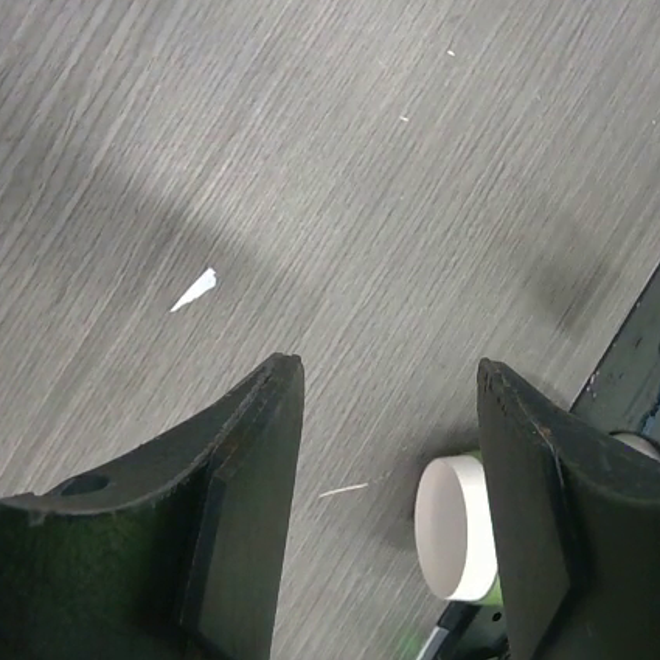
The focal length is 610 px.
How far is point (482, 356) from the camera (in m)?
0.300
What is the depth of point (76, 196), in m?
0.207
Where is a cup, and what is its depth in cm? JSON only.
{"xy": [454, 534], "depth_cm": 26.0}
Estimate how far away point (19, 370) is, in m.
0.212
